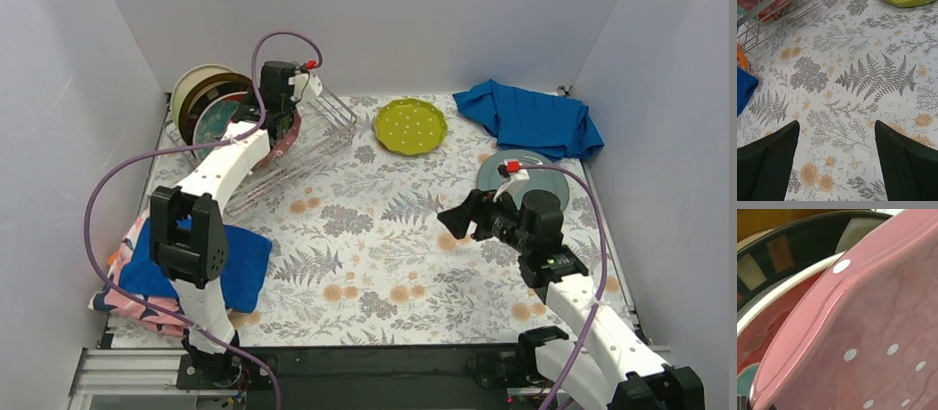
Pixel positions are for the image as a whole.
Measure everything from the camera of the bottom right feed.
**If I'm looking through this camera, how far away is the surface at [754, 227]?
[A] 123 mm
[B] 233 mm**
B

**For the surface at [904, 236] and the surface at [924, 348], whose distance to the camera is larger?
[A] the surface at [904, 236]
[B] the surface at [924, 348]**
B

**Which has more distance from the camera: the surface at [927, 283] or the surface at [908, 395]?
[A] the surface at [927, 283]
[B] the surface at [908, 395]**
B

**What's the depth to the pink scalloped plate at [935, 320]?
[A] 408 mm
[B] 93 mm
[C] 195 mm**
C

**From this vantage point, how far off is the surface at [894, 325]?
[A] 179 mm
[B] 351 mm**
A

